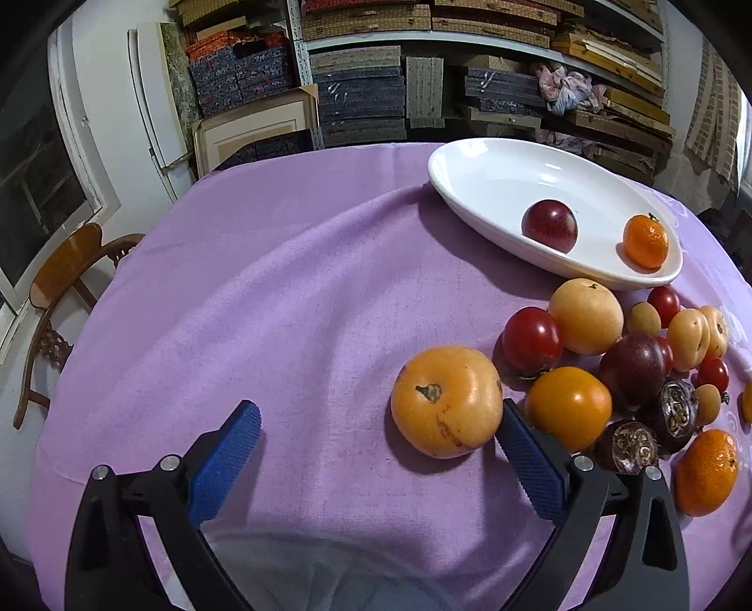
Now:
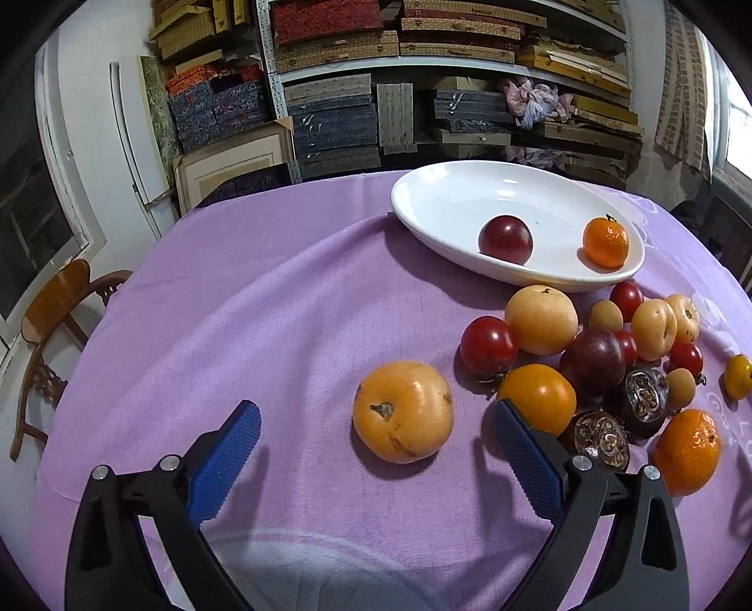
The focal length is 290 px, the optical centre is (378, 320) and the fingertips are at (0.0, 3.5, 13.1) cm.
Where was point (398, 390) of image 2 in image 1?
[448, 370]
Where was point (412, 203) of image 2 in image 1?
[450, 176]
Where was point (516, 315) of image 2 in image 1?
[564, 309]
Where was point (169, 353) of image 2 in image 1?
[178, 325]
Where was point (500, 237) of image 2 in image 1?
[546, 222]
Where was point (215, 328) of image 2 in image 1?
[229, 299]
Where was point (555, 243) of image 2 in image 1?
[594, 235]
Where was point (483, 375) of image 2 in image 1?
[525, 371]
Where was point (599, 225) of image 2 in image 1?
[641, 223]
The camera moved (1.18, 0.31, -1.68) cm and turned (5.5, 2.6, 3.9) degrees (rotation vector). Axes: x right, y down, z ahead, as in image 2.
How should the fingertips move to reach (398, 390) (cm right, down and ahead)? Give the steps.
Same point in image 1: (448, 370)
Lens distortion: small
With the camera's turn undone = (448, 370) rotated by (-5.5, -2.6, -3.9) degrees = (440, 394)
Parallax in x = 440 - 398 = 42 px
Pixels from centre = 440 - 378 = 62 px
Depth = (focal length * move right - pixels from centre * move ahead) / parallax = (290 * 1.18 - 62 * (-1.68)) / 42 = (342.2 - (-104.16)) / 42 = 446.36 / 42 = 10.6 cm
Right of the camera = (x - centre x) * depth / focal length = (398 - 378) * 10.6 / 290 = 0.7 cm
Down from the camera = (y - centre y) * depth / focal length = (390 - 320) * 10.6 / 290 = 2.6 cm
From the fingertips = (right, down, depth) - fingertips = (0.7, 2.6, 10.6) - (0.0, 3.5, 13.1) = (0.7, -0.9, -2.5) cm
Between the fingers? maybe
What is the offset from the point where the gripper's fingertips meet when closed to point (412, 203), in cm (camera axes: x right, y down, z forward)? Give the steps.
Same point in image 1: (450, 176)
Lens distortion: too large to triangulate
Estimated depth: about 26.4 cm
Right of the camera: about 3.3 cm
Down from the camera: about -11.4 cm
From the fingertips = (right, down, depth) - fingertips = (3.3, -11.4, 26.4) - (0.0, 3.5, 13.1) = (3.3, -14.9, 13.3) cm
Between the fingers? no
